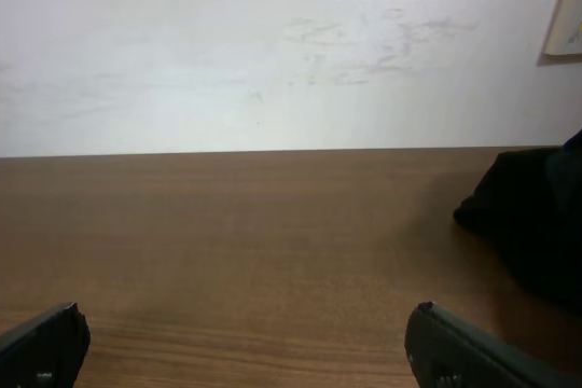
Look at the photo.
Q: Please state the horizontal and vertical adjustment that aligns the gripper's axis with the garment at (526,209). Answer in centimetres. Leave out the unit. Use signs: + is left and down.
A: -25.5, 7.3
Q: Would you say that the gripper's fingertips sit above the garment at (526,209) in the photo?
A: no
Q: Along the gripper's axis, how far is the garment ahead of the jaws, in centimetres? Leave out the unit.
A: 21.0
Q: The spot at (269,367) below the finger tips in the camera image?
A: yes
